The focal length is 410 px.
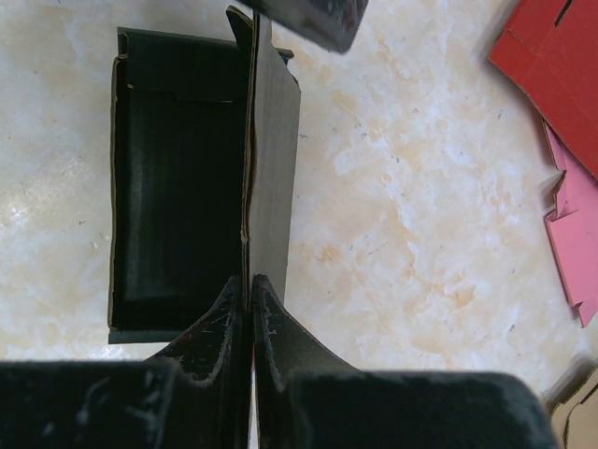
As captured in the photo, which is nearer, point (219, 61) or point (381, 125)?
point (219, 61)

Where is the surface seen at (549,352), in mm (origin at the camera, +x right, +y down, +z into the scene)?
(200, 102, 340)

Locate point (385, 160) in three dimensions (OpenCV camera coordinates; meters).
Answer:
(0.052, -0.039, 0.252)

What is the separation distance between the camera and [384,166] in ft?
0.829

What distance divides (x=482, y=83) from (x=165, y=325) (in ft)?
0.802

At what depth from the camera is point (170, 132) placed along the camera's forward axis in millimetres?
196

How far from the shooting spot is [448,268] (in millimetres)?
285

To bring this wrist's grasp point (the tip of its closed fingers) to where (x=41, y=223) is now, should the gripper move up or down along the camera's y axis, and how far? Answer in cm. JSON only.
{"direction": "up", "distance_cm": 2.2}

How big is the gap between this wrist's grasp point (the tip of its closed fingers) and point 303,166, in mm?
101

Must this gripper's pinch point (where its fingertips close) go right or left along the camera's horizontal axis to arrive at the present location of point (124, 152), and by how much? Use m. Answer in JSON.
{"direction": "left", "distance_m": 0.067}

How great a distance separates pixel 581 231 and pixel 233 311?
1.011 ft

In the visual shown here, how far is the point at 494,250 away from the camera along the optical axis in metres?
0.299

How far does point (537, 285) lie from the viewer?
322mm

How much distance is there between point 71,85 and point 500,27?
0.260m

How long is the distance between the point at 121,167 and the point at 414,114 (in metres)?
0.175

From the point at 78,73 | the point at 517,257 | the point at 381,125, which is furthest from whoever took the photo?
the point at 517,257

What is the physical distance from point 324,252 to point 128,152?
0.406ft

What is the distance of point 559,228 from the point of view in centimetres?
31.1

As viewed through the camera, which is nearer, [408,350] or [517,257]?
[408,350]

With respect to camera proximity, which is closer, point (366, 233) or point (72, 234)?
point (72, 234)

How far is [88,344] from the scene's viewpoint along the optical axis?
0.198 m

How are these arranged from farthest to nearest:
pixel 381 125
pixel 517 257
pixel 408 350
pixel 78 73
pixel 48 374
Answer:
pixel 517 257, pixel 408 350, pixel 381 125, pixel 78 73, pixel 48 374

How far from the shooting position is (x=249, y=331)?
0.343 feet

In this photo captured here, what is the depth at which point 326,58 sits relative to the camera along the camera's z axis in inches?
8.94

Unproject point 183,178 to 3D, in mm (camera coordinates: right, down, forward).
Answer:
(-59, -23, 201)

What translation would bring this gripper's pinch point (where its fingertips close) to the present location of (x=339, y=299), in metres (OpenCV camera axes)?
(0.043, 0.025, 0.106)

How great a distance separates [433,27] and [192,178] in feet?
0.564
